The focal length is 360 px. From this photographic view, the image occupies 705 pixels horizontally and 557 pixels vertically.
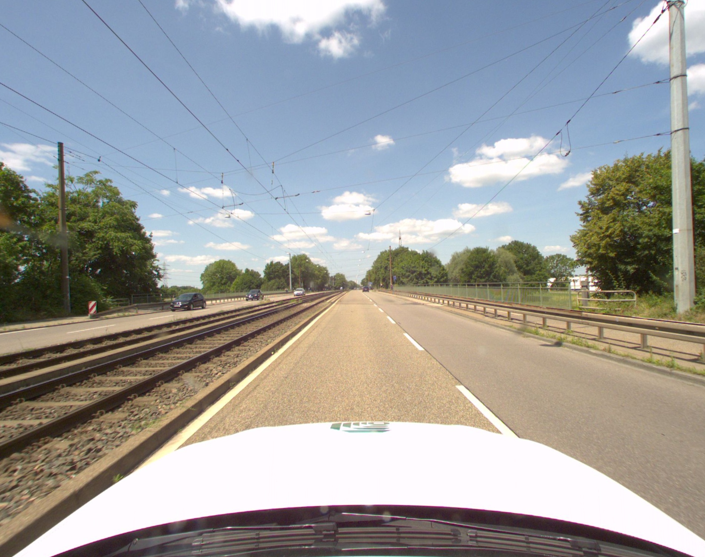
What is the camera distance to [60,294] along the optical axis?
2536 cm

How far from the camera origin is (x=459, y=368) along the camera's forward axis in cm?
661

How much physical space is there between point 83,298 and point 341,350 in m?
26.7

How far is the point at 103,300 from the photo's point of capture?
1200 inches

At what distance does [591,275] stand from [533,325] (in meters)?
9.23

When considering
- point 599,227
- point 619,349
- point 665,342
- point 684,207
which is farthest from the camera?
point 599,227

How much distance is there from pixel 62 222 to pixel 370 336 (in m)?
33.8

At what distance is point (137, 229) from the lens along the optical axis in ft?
112

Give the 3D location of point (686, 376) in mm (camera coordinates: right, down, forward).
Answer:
(5349, 1555, 5743)

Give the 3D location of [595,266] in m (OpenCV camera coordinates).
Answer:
(12.17, -0.59, 18.05)

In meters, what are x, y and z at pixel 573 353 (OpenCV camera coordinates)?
(4.93, 1.65, 8.03)

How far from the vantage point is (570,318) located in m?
9.68

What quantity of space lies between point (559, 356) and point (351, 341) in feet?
16.2

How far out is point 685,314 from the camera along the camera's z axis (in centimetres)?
1051

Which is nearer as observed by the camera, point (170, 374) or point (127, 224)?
point (170, 374)

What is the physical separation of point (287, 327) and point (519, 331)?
296 inches

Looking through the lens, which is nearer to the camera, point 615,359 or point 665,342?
point 615,359

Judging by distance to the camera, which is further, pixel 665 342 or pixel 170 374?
pixel 665 342

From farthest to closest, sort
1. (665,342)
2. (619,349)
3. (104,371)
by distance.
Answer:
(665,342) → (619,349) → (104,371)

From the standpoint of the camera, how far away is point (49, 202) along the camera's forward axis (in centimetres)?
3071

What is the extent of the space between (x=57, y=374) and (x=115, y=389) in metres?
1.81

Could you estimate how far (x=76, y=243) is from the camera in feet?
91.5

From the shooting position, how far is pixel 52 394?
5.25 m
